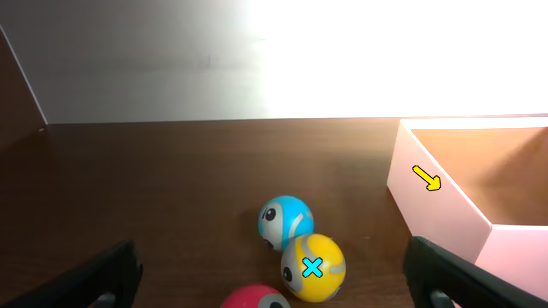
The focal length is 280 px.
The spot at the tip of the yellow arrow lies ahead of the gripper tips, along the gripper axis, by 15.4 cm.
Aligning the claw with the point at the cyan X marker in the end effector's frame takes 3.2 cm right and 11.2 cm down.
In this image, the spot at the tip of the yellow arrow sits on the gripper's right.
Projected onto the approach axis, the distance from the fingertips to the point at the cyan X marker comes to 9.4 cm.
